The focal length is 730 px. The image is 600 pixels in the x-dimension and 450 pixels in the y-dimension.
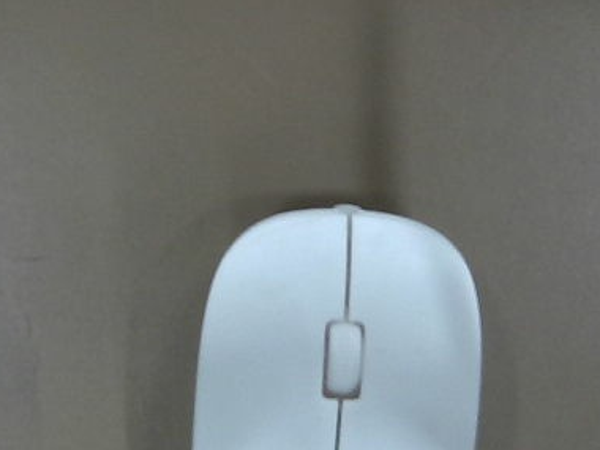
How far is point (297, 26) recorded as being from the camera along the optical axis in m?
0.145

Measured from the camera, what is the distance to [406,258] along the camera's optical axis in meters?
0.145

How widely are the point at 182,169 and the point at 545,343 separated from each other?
9.0 cm

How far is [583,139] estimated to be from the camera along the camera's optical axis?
0.153 meters

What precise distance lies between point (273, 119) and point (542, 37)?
0.056m

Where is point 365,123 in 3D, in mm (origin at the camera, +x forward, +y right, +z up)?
(151, 13, 21)

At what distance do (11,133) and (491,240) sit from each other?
103 mm

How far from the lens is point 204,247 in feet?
0.518

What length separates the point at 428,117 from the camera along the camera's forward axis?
151mm

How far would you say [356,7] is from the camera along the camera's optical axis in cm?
14.4

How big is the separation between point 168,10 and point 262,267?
5.4 centimetres

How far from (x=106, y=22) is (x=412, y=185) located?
7.0 centimetres

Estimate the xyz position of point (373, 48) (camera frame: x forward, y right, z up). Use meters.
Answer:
(0.146, 0.015, 0.035)

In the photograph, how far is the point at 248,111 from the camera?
149mm

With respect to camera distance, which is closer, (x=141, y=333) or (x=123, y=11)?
(x=123, y=11)

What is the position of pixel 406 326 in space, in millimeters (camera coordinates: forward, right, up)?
(145, 21, -20)

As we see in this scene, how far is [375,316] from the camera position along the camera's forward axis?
0.472ft

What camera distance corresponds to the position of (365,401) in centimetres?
14.5

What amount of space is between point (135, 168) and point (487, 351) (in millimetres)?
88
